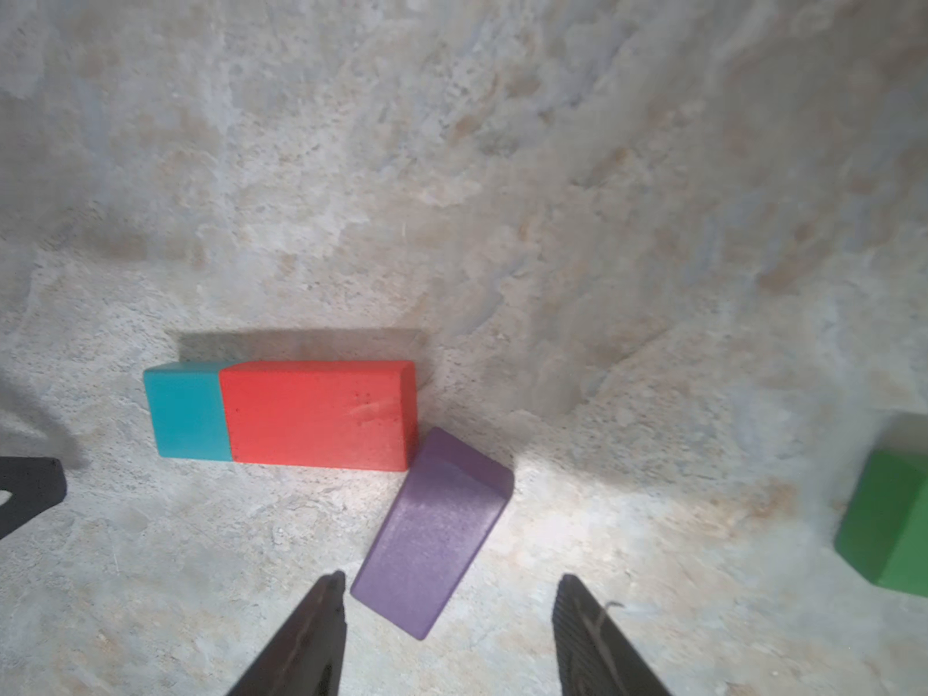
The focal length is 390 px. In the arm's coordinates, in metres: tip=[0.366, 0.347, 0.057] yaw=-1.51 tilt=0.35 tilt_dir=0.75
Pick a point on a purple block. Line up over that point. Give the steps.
Purple block: pixel (457, 489)
Spot straight below the gripper: (468, 529)
Gap right in the image ~ -0.004 m
Gap up in the image ~ 0.012 m
Image right, in the arm's axes = (cos(yaw), sin(yaw)) = (cos(-1.51), sin(-1.51)) = (0.061, -0.998)
Image up, in the arm's axes = (-sin(yaw), cos(yaw)) = (0.998, 0.061)
Move = gap right * image right + gap up * image up = -0.004 * (0.061, -0.998) + 0.012 * (0.998, 0.061) = (0.012, 0.005) m
Goal = tip + move = (0.366, 0.347) + (0.012, 0.005) = (0.378, 0.352) m
Distance to move = sqrt(0.012**2 + 0.005**2) = 0.013 m
Lined up already (within 0.02 m)? 0.013 < 0.02, so yes
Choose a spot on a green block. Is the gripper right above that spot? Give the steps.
Green block: pixel (909, 511)
Spot straight below the gripper: (468, 529)
Gap right in the image ~ 0.105 m
Gap up in the image ~ 0.021 m
Image right, in the arm's axes = (cos(yaw), sin(yaw)) = (cos(-1.51), sin(-1.51)) = (0.061, -0.998)
Image up, in the arm's axes = (-sin(yaw), cos(yaw)) = (0.998, 0.061)
Move = gap right * image right + gap up * image up = 0.105 * (0.061, -0.998) + 0.021 * (0.998, 0.061) = (0.027, -0.104) m
Goal = tip + move = (0.366, 0.347) + (0.027, -0.104) = (0.393, 0.243) m
Distance to move = sqrt(0.027**2 + (-0.104)**2) = 0.107 m
Lined up (within 0.02 m)? 0.107 >= 0.02, so no
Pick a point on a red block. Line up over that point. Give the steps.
Red block: pixel (310, 414)
Spot straight below the gripper: (468, 529)
Gap right in the image ~ -0.050 m
Gap up in the image ~ 0.030 m
Image right, in the arm's axes = (cos(yaw), sin(yaw)) = (cos(-1.51), sin(-1.51)) = (0.061, -0.998)
Image up, in the arm's axes = (-sin(yaw), cos(yaw)) = (0.998, 0.061)
Move = gap right * image right + gap up * image up = -0.050 * (0.061, -0.998) + 0.030 * (0.998, 0.061) = (0.027, 0.052) m
Goal = tip + move = (0.366, 0.347) + (0.027, 0.052) = (0.393, 0.399) m
Distance to move = sqrt(0.027**2 + 0.052**2) = 0.059 m
Lined up already (within 0.02 m)? 0.059 >= 0.02, so no
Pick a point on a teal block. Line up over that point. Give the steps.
Teal block: pixel (182, 385)
Spot straight below the gripper: (468, 529)
Gap right in the image ~ -0.096 m
Gap up in the image ~ 0.037 m
Image right, in the arm's axes = (cos(yaw), sin(yaw)) = (cos(-1.51), sin(-1.51)) = (0.061, -0.998)
Image up, in the arm's axes = (-sin(yaw), cos(yaw)) = (0.998, 0.061)
Move = gap right * image right + gap up * image up = -0.096 * (0.061, -0.998) + 0.037 * (0.998, 0.061) = (0.031, 0.098) m
Goal = tip + move = (0.366, 0.347) + (0.031, 0.098) = (0.397, 0.445) m
Distance to move = sqrt(0.031**2 + 0.098**2) = 0.103 m
Lined up already (within 0.02 m)? 0.103 >= 0.02, so no
